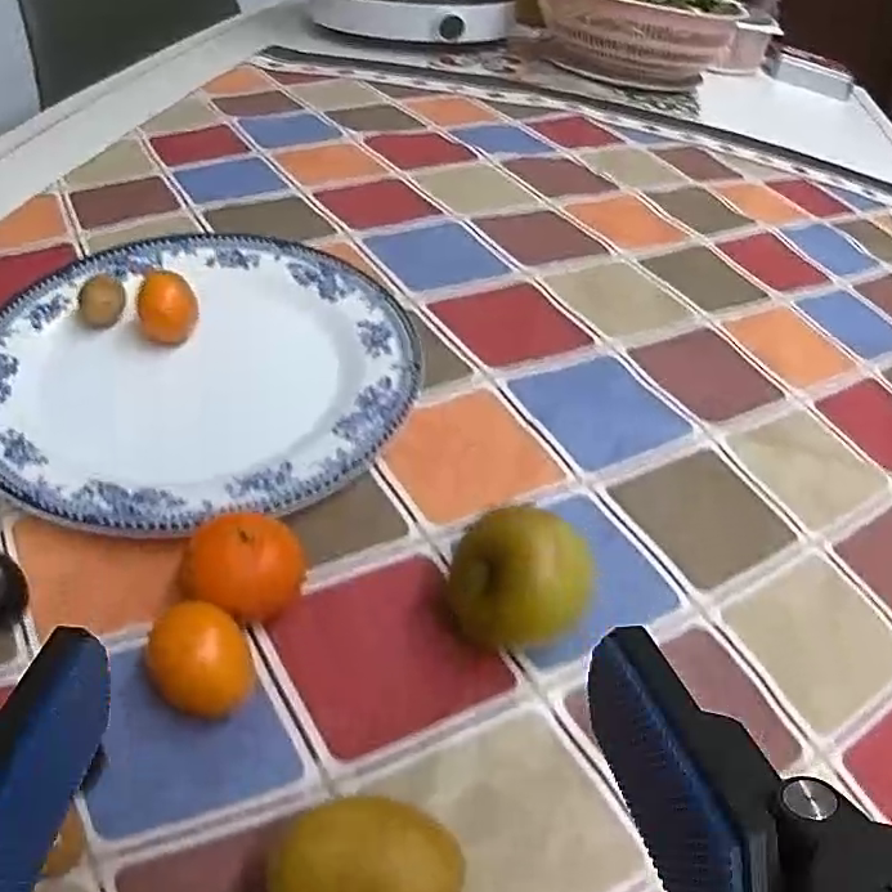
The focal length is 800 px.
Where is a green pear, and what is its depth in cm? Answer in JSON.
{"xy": [521, 574], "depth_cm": 23.8}
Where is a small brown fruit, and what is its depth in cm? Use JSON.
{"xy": [103, 303], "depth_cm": 37.8}
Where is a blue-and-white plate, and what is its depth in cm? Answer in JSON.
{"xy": [375, 358], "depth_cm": 36.4}
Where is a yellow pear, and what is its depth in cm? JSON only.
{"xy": [364, 881], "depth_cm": 16.2}
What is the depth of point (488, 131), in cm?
61.8
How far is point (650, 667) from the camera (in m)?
0.101
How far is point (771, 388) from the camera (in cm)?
37.5
